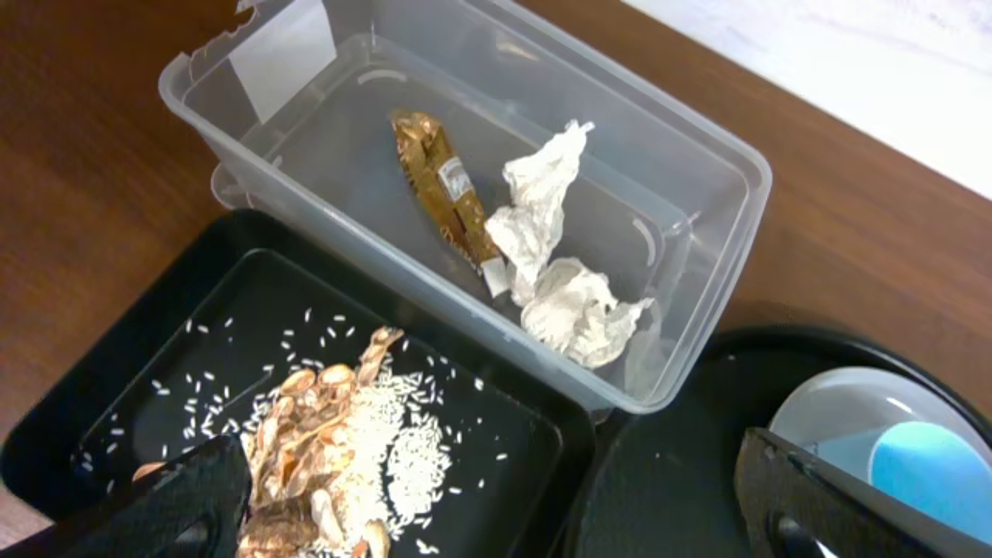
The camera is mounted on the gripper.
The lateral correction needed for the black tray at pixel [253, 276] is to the left.
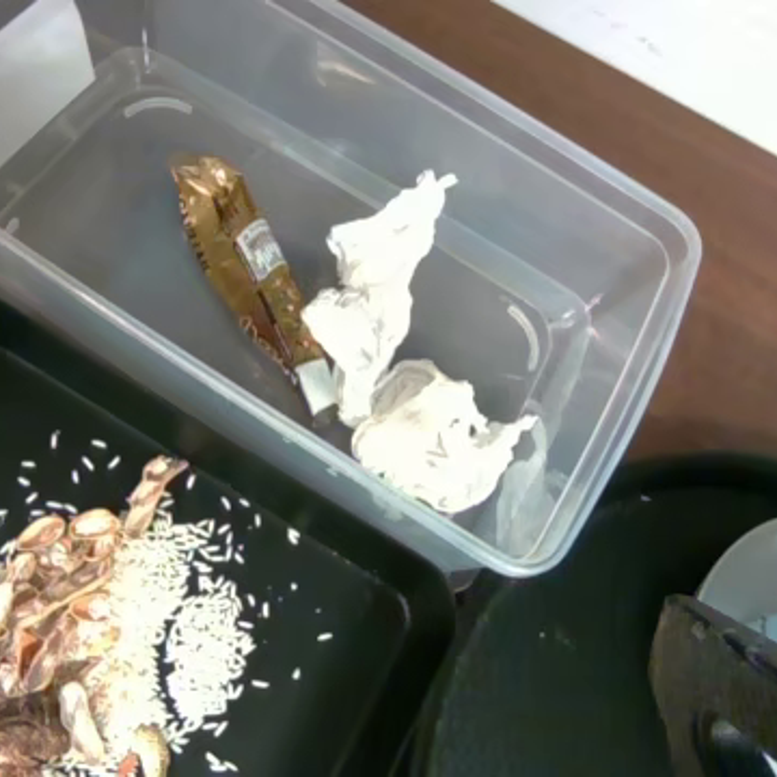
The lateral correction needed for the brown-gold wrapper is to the left.
